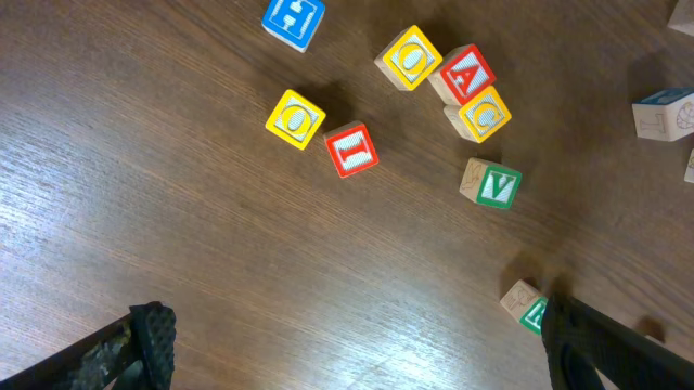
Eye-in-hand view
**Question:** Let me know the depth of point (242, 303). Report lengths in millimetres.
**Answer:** 305 millimetres

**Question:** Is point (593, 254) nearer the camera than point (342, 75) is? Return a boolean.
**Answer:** false

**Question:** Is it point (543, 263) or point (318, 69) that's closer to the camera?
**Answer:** point (318, 69)

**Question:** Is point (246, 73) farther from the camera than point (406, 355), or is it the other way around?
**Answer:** point (406, 355)

